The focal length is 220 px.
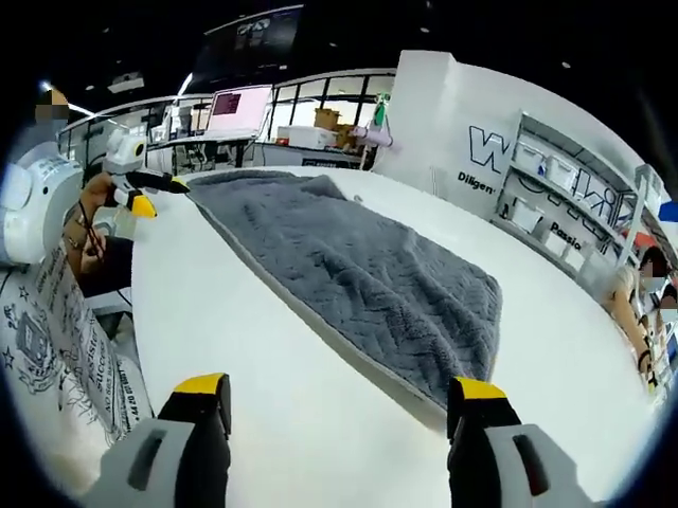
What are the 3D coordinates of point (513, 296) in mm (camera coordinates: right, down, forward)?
(316, 46, 315)

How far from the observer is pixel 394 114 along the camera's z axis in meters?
2.54

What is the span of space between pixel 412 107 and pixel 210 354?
3.39 metres

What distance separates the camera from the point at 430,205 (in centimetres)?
78.1

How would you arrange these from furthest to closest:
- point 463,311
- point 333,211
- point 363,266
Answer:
point 333,211, point 363,266, point 463,311

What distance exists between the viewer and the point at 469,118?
2.04 meters

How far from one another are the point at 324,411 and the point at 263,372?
0.170ft

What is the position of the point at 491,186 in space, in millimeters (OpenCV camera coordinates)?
(1946, -1090, 2240)

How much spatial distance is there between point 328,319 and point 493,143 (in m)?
3.17

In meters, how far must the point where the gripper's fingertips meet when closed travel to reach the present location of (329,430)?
0.05

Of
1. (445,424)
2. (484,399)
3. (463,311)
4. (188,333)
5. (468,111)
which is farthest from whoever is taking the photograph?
(468,111)

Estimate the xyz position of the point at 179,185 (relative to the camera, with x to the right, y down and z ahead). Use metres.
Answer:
(-0.317, -0.171, 0.337)

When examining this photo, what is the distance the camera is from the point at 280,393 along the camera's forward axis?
133mm

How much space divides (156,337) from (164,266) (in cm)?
11.1

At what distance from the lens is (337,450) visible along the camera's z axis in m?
0.10

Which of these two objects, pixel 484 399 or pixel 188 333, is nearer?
pixel 484 399

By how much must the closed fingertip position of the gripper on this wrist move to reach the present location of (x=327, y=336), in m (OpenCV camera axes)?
(-0.021, 0.000, 0.059)

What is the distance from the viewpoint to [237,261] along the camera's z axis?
0.809 feet

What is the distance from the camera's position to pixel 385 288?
0.717ft

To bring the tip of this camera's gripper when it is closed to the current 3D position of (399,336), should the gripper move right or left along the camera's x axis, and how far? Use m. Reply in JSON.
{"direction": "right", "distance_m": 0.041}

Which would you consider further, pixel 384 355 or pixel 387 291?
pixel 387 291

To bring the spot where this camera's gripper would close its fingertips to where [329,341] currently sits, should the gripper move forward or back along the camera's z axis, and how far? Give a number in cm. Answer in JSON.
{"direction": "forward", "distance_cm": 5.4}

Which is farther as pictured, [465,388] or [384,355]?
[384,355]

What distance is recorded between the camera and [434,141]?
2.40 metres

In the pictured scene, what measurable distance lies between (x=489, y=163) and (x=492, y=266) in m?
2.74

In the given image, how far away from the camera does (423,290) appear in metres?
0.25

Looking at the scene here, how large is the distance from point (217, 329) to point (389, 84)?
463.7 cm
